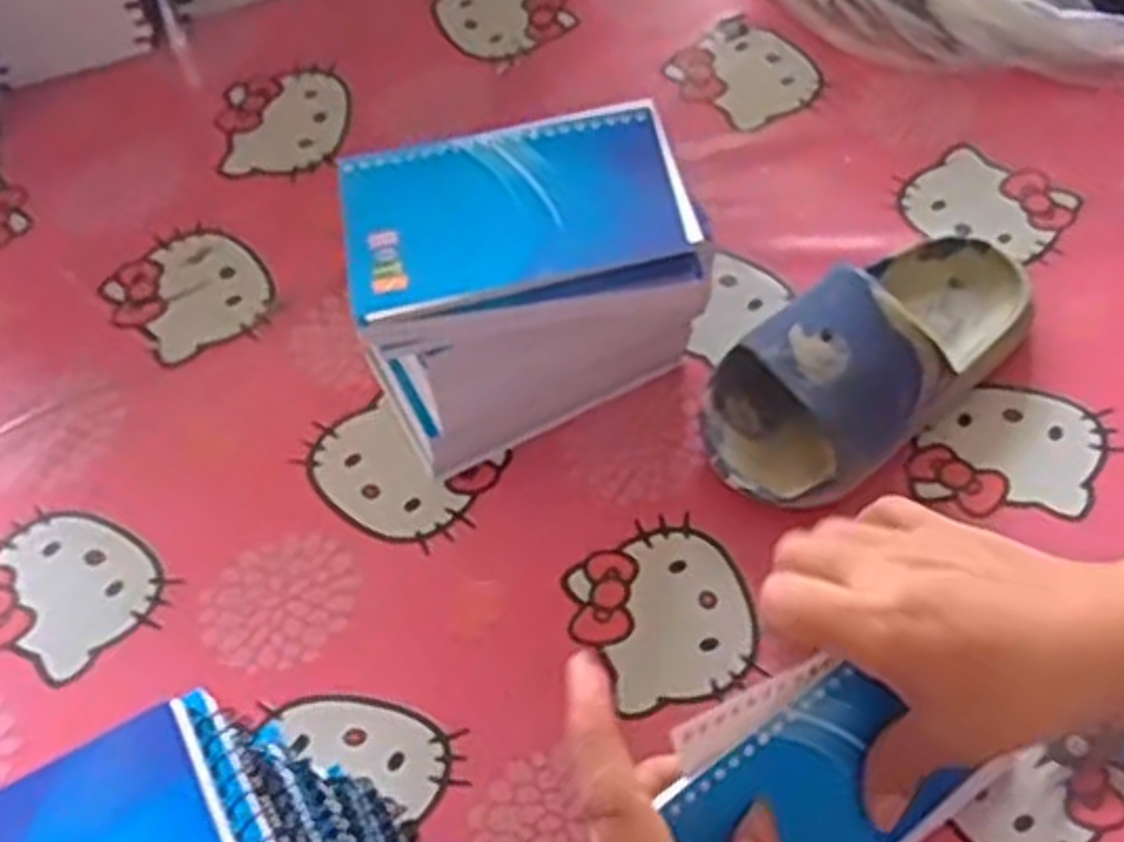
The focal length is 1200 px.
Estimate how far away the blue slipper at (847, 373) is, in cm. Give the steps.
Edge pixels: (717, 473), (1008, 254)
Actual size parallel to the image plane ≈ 16.4 cm
Size in the image = √((1008 − 717)² + (473 − 254)²) = 364 px
Distance from the camera = focal length × actual size / size in the image = 1200 × 16.4 / 364 = 54.1 cm
